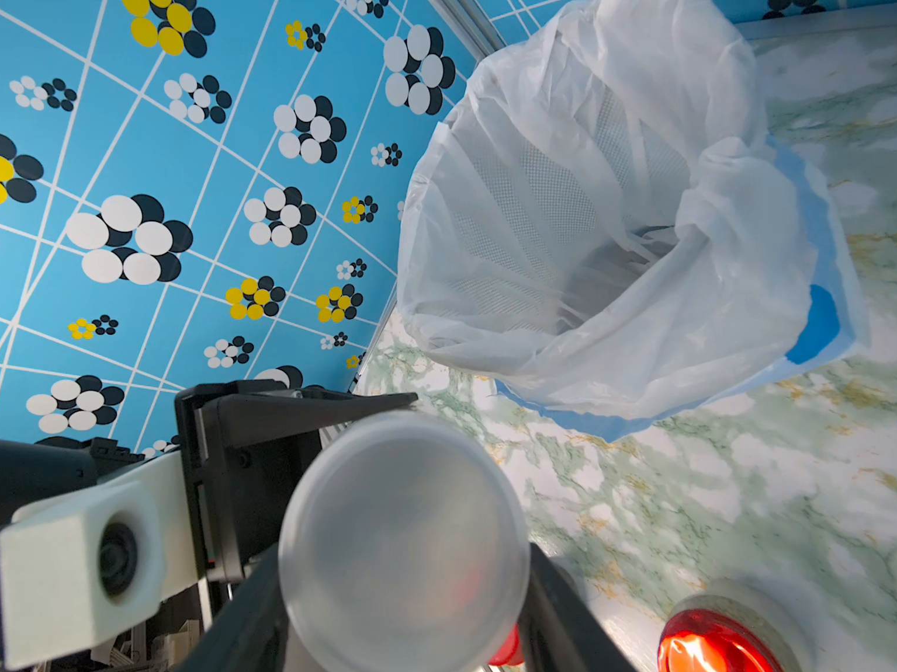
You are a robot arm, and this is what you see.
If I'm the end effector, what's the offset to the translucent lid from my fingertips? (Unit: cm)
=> right: 0.2 / up: 1.1 / back: 0.5
